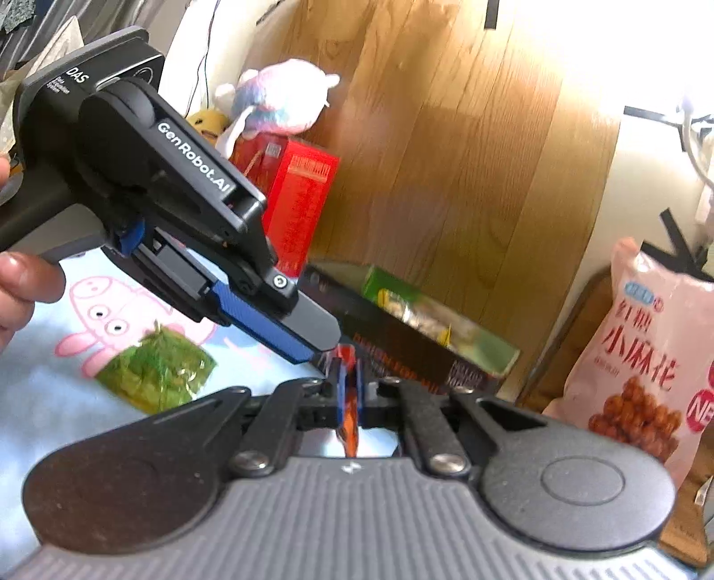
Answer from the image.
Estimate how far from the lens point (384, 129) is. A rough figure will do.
43cm
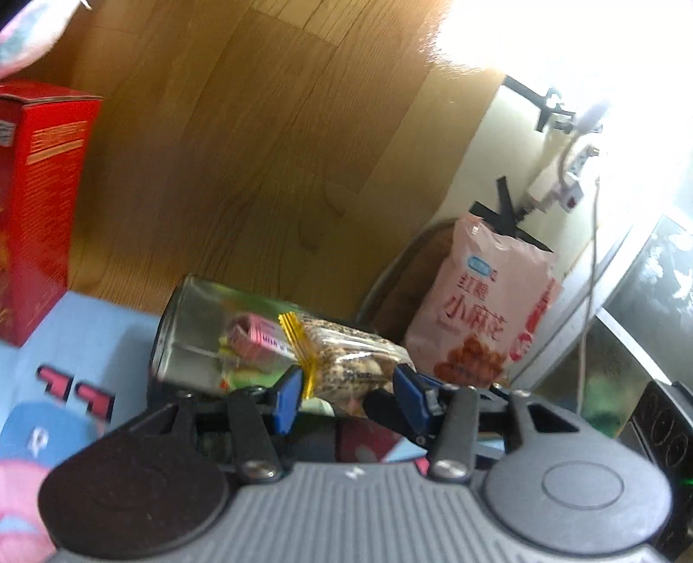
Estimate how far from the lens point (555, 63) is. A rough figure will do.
27cm
